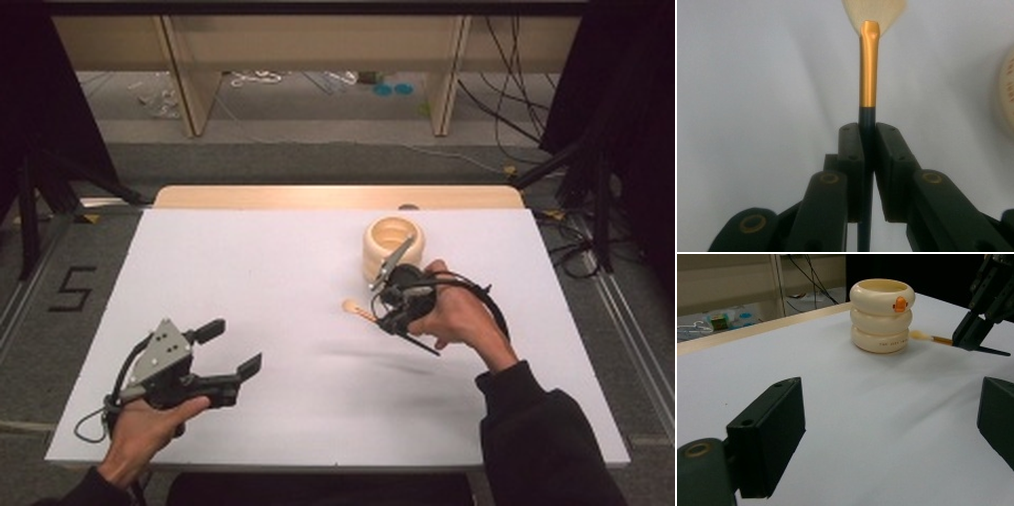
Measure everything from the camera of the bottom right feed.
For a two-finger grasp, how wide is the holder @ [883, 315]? around 97 mm
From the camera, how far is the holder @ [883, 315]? around 351 mm
